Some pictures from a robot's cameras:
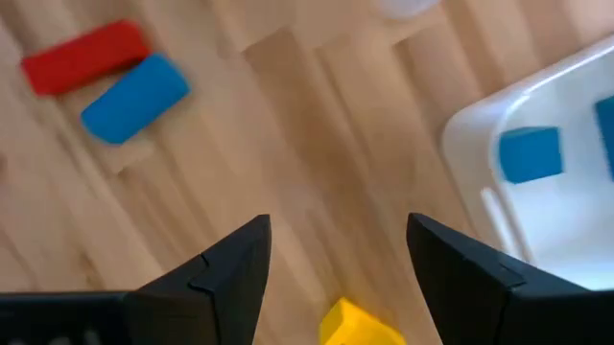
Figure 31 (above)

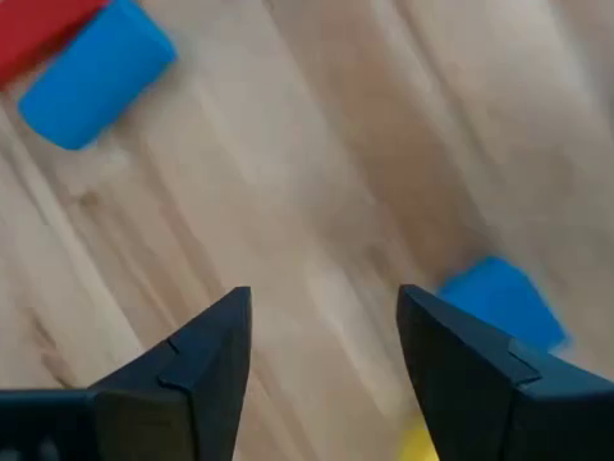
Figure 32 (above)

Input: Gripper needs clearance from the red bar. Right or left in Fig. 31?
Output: Right.
